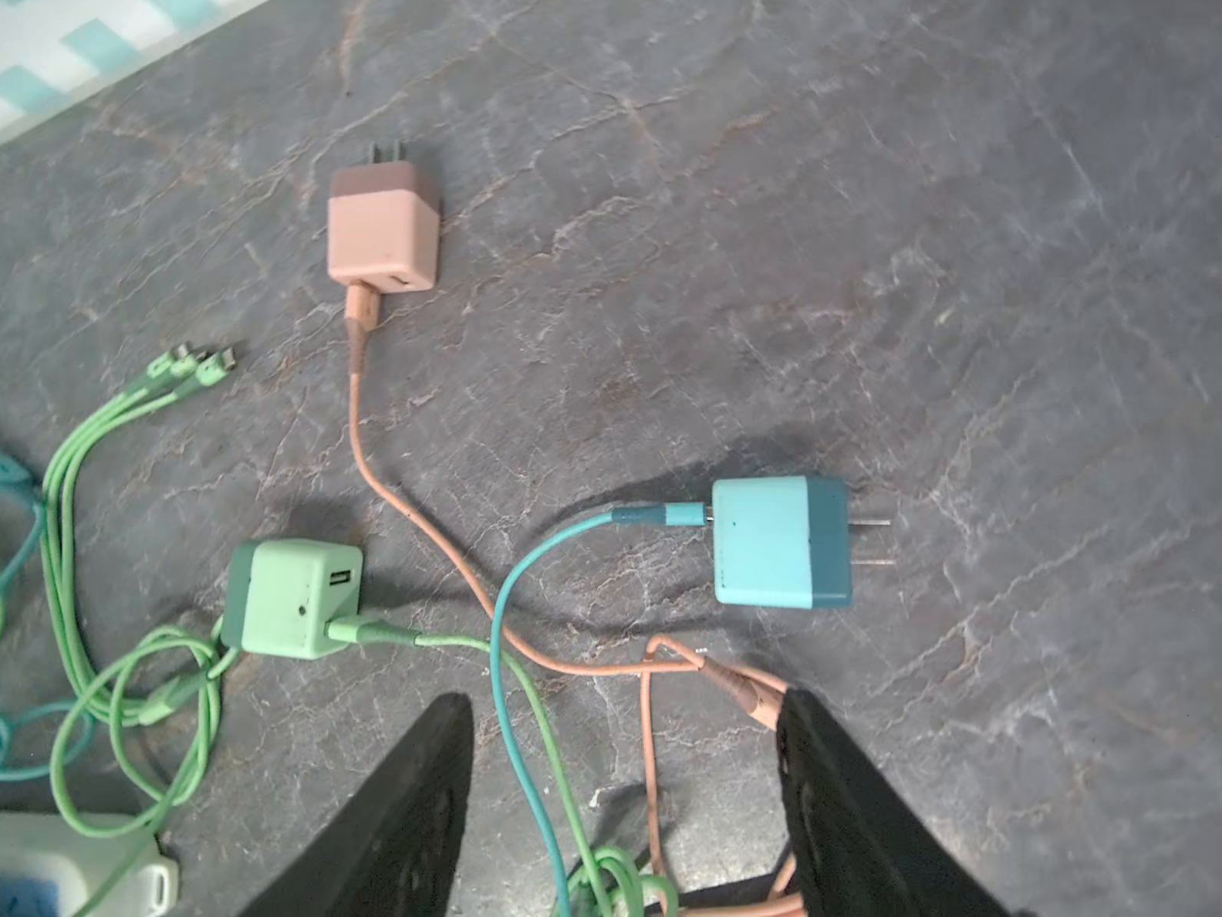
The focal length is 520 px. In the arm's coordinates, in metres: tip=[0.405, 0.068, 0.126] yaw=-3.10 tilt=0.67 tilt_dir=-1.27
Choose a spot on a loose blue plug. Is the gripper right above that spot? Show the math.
Loose blue plug: pixel (774, 543)
Where the gripper would land: (675, 632)
Offset right in the image ~ 0.035 m
Offset up in the image ~ 0.030 m
Image right, in the arm's axes = (cos(yaw), sin(yaw)) = (cos(-3.10), sin(-3.10)) = (-0.999, -0.042)
Image up, in the arm's axes = (-sin(yaw), cos(yaw)) = (0.042, -0.999)
Move = offset right * image right + offset up * image up = 0.035 * (-0.999, -0.042) + 0.030 * (0.042, -0.999) = (-0.034, -0.031) m
Target = tip + move = (0.405, 0.068) + (-0.034, -0.031) = (0.371, 0.037) m
Distance to move = sqrt((-0.034)**2 + (-0.031)**2) = 0.046 m
Lined up (within 0.02 m)? 0.046 >= 0.02, so no
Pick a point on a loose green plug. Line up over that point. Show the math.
Loose green plug: pixel (295, 597)
Where the gripper would land: (675, 632)
Offset right in the image ~ -0.149 m
Offset up in the image ~ 0.010 m
Image right, in the arm's axes = (cos(yaw), sin(yaw)) = (cos(-3.10), sin(-3.10)) = (-0.999, -0.042)
Image up, in the arm's axes = (-sin(yaw), cos(yaw)) = (0.042, -0.999)
Move = offset right * image right + offset up * image up = -0.149 * (-0.999, -0.042) + 0.010 * (0.042, -0.999) = (0.149, -0.004) m
Target = tip + move = (0.405, 0.068) + (0.149, -0.004) = (0.554, 0.064) m
Distance to move = sqrt(0.149**2 + (-0.004)**2) = 0.149 m
Lined up to begin with (within 0.02 m)? 0.149 >= 0.02, so no
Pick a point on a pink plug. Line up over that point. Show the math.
Pink plug: pixel (380, 227)
Where the gripper would land: (675, 632)
Offset right in the image ~ -0.119 m
Offset up in the image ~ 0.152 m
Image right, in the arm's axes = (cos(yaw), sin(yaw)) = (cos(-3.10), sin(-3.10)) = (-0.999, -0.042)
Image up, in the arm's axes = (-sin(yaw), cos(yaw)) = (0.042, -0.999)
Move = offset right * image right + offset up * image up = -0.119 * (-0.999, -0.042) + 0.152 * (0.042, -0.999) = (0.125, -0.147) m
Target = tip + move = (0.405, 0.068) + (0.125, -0.147) = (0.530, -0.079) m
Distance to move = sqrt(0.125**2 + (-0.147)**2) = 0.193 m
Lined up to begin with (within 0.02 m)? 0.193 >= 0.02, so no
